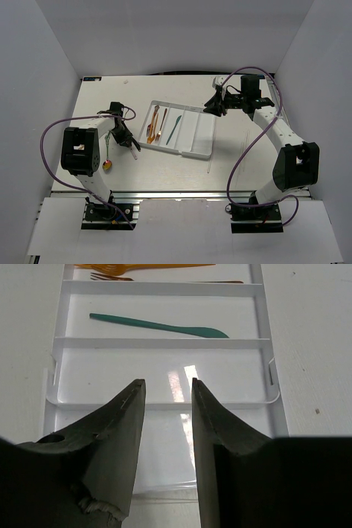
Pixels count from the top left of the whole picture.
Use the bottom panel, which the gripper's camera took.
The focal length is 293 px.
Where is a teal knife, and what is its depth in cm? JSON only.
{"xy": [158, 326], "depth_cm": 38.9}
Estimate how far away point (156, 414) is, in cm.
35.3
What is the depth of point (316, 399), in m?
0.374
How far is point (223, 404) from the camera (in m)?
0.349
